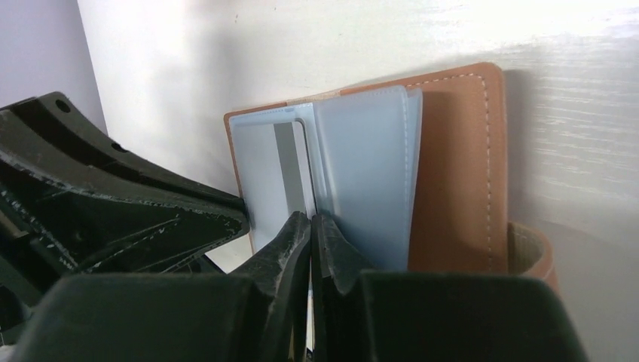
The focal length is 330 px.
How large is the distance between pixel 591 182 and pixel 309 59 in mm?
110

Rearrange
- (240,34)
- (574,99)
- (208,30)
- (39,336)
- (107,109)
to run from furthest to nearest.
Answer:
(107,109) > (208,30) > (240,34) > (574,99) > (39,336)

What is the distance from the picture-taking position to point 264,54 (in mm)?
167

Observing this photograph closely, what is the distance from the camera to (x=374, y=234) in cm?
12.2

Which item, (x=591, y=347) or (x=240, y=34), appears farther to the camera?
(x=240, y=34)

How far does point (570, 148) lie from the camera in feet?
0.266

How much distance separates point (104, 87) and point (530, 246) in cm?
56.6

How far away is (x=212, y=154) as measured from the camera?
24.5 centimetres

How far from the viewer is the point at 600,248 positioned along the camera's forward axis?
8.1 cm

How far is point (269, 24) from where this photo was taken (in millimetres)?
158

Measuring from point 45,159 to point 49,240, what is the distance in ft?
0.117

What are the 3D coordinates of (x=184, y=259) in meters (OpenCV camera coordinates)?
(-0.073, 0.044, 0.178)

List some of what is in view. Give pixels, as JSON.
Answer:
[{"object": "clear page", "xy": [362, 173]}]

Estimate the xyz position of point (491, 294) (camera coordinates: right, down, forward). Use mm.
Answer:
(17, 11, 32)

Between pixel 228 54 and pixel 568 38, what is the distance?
0.167m

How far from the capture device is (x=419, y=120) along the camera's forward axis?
10.0 centimetres

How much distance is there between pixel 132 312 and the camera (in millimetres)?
31
